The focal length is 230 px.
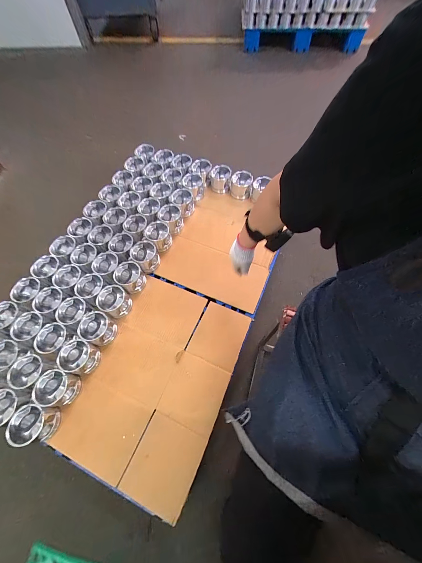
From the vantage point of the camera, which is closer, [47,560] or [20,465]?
[47,560]

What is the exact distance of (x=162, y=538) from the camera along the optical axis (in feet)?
2.23

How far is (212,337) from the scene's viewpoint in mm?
778

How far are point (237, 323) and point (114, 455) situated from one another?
519mm

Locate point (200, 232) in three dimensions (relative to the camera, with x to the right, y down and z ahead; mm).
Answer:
(-45, -212, 994)

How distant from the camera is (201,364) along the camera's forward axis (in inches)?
29.47

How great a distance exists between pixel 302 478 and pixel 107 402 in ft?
1.93

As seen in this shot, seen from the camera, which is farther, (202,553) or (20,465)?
(20,465)

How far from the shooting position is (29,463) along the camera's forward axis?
76.4 cm

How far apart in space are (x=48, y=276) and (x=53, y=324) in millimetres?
189

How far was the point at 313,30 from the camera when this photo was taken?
1.90m

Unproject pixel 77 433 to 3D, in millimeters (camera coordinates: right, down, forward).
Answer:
(-386, 439, 667)

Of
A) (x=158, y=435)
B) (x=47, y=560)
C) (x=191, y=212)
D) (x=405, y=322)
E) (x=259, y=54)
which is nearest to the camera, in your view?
(x=47, y=560)

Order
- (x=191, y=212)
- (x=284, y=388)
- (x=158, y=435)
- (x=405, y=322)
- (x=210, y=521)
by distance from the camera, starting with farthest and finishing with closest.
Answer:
(x=191, y=212) > (x=210, y=521) > (x=158, y=435) > (x=284, y=388) > (x=405, y=322)

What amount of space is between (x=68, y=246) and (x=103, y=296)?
287 millimetres

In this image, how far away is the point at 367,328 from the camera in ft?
1.00

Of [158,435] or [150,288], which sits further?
[150,288]

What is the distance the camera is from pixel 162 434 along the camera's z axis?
25.88 inches

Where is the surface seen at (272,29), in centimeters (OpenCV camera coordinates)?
(52.0, -212.1, 194.5)

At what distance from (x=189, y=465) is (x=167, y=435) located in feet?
0.30

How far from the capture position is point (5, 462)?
2.567 ft

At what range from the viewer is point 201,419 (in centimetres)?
67.3

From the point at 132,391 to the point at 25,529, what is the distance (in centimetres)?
44.3
